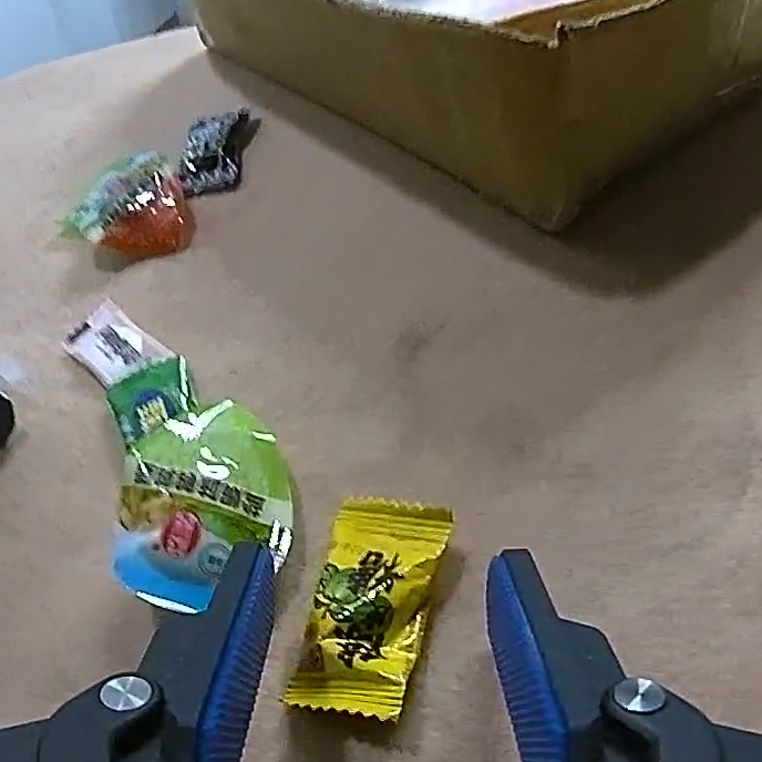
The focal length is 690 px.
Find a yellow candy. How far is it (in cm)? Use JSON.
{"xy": [371, 604], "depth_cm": 12.7}
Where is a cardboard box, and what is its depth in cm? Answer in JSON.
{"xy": [544, 124], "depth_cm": 15.8}
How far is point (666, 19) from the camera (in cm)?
14.7
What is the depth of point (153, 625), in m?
0.144
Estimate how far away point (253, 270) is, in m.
0.210
